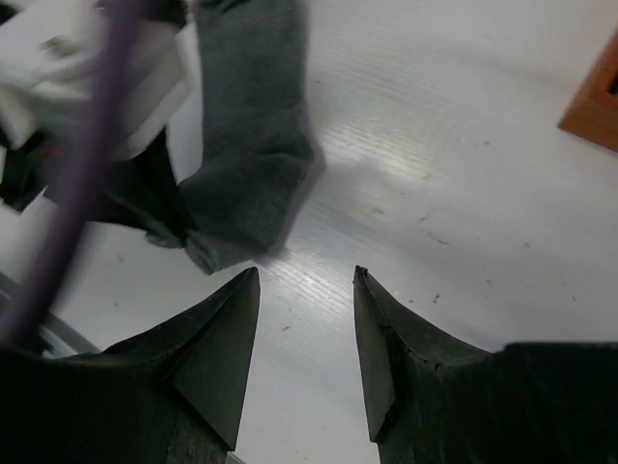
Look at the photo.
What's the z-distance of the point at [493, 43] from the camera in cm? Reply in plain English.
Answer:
Roughly 23.5 cm from the viewpoint.
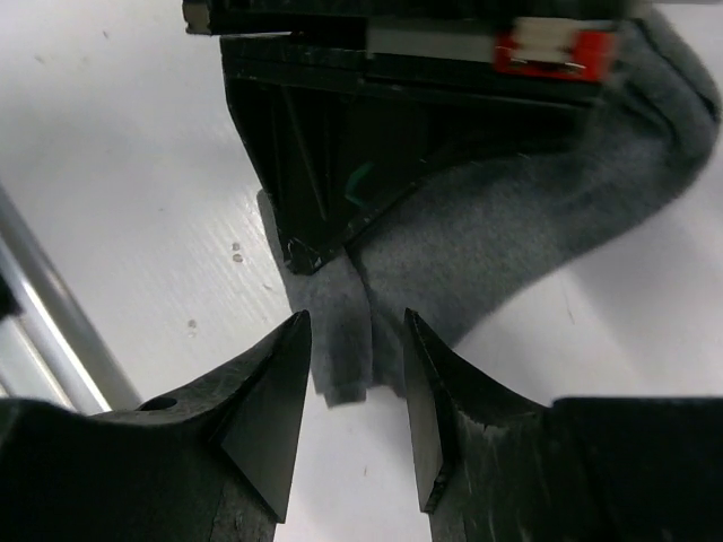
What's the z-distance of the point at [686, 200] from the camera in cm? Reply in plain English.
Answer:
Roughly 17.2 cm from the viewpoint.
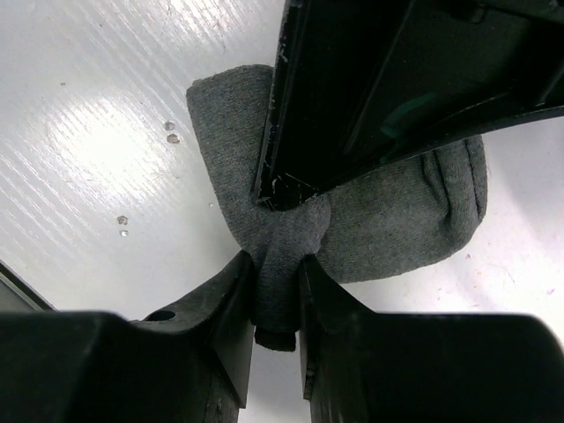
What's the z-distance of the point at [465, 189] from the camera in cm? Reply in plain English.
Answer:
Roughly 14.0 cm from the viewpoint.
